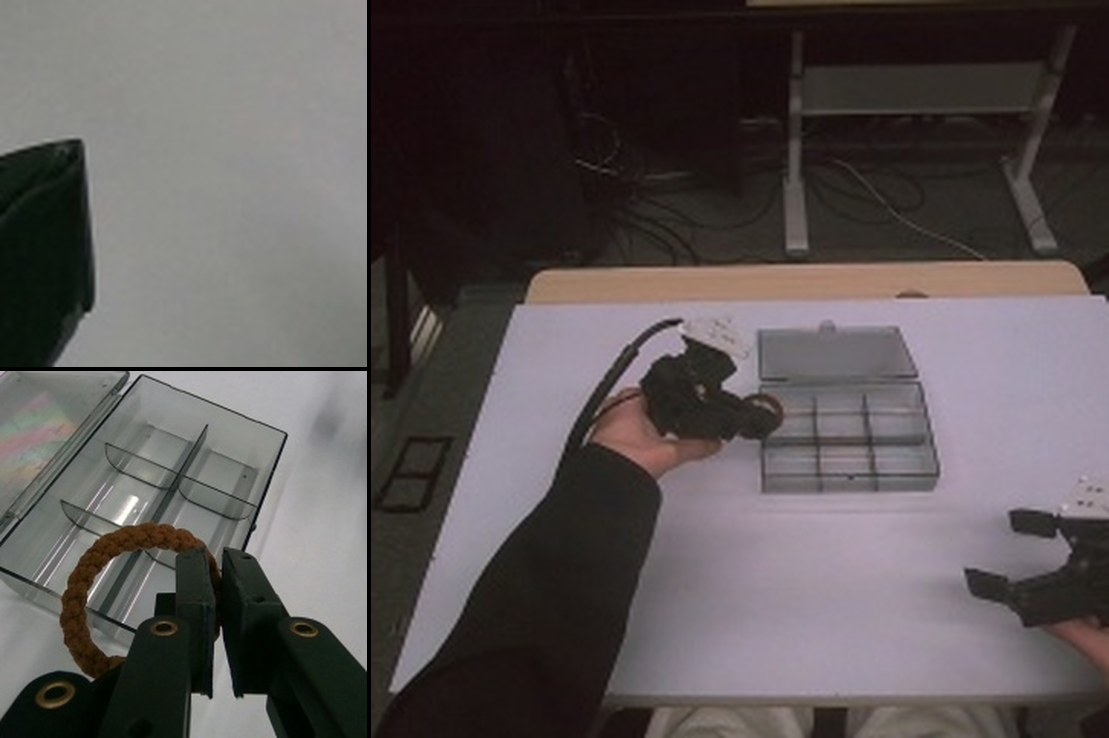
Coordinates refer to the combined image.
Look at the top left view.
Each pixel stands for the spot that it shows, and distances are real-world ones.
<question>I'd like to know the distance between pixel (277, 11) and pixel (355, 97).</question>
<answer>4.3 cm.</answer>
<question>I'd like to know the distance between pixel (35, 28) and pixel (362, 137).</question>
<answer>12.6 cm.</answer>
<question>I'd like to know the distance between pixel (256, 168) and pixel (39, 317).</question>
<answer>10.8 cm.</answer>
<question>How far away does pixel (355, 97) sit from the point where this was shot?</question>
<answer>18.3 cm.</answer>
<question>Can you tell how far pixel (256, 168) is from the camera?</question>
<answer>18.5 cm.</answer>
